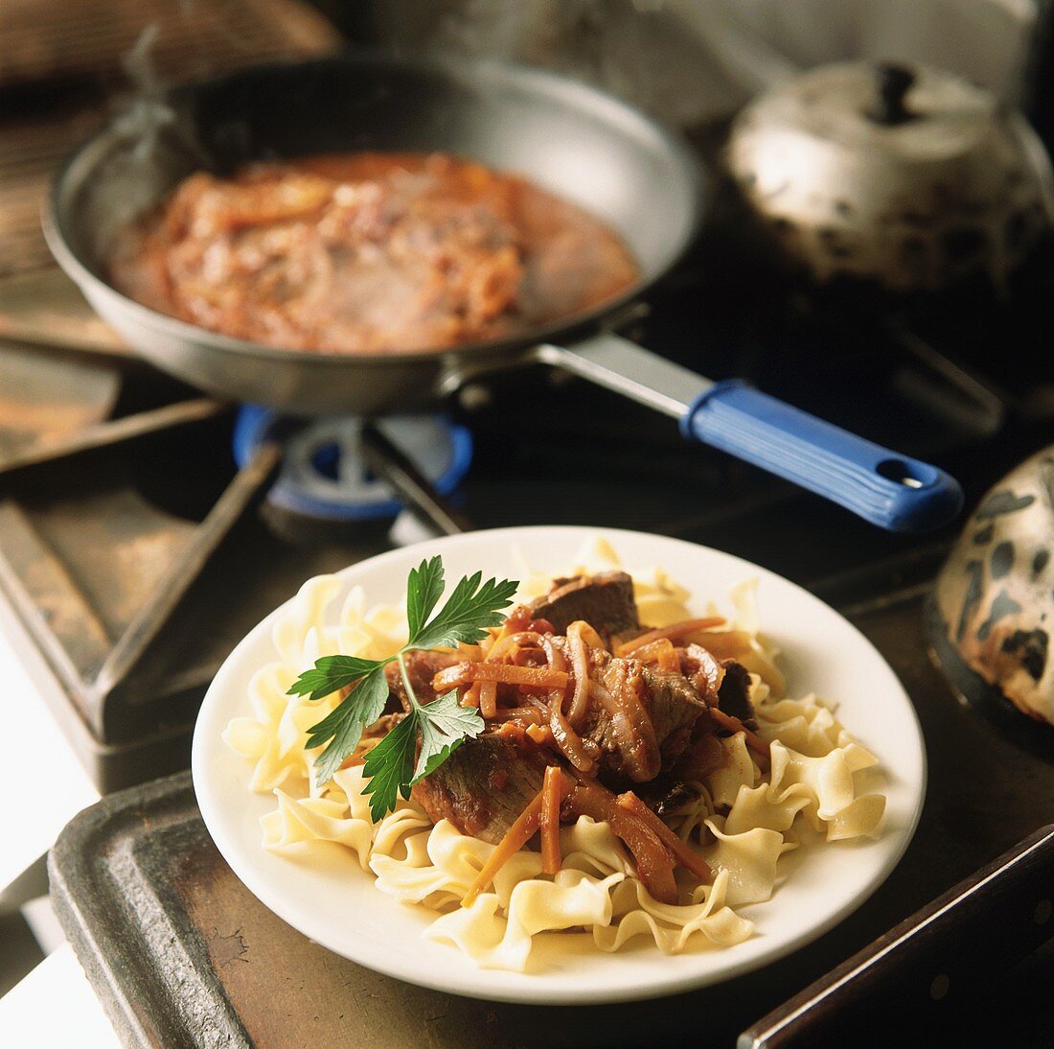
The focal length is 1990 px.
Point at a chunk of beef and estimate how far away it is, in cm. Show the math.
Pixel: (484, 783)
Opposite edges: (429, 816), (538, 751)
Apparent size = sqrt((538 - 429)^2 + (816 - 751)^2) = 127 px
Real size: about 4.1 cm
Depth = focal length * real size / apparent size = 1990 * 4.1 / 127 = 64.2 cm
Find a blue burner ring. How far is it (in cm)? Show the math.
Pixel: (340, 463)
Opposite edges: (235, 458), (471, 461)
Apparent size = sqrt((471 - 235)^2 + (461 - 458)^2) = 236 px
Real size: about 11.1 cm
Depth = focal length * real size / apparent size = 1990 * 11.1 / 236 = 93.6 cm
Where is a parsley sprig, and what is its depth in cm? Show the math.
Pixel: (373, 687)
Opposite edges: (323, 782), (478, 573)
Apparent size = sqrt((478 - 323)^2 + (782 - 573)^2) = 260 px
Real size: about 8.5 cm
Depth = focal length * real size / apparent size = 1990 * 8.5 / 260 = 65.1 cm
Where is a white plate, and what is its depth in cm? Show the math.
Pixel: (577, 970)
Opposite edges: (213, 838), (919, 743)
Apparent size = sqrt((919 - 213)^2 + (838 - 743)^2) = 712 px
Real size: about 22.8 cm
Depth = focal length * real size / apparent size = 1990 * 22.8 / 712 = 63.7 cm
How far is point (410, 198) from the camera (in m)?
1.01
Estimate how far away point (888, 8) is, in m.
1.18
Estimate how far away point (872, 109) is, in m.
0.94
